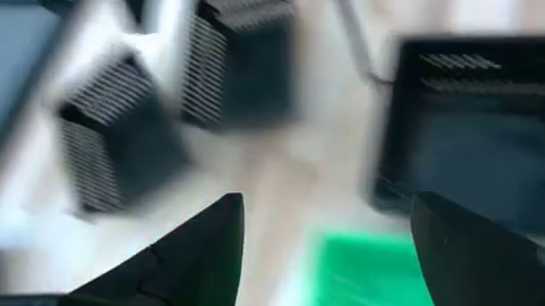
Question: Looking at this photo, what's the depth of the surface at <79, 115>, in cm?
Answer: 48.5 cm

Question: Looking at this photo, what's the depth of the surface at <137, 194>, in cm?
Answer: 43.5 cm

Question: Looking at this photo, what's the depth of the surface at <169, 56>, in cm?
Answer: 49.4 cm

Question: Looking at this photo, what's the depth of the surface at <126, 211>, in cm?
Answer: 43.2 cm

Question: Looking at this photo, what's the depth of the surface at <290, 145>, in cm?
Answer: 39.1 cm

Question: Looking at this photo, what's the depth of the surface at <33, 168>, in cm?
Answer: 50.7 cm

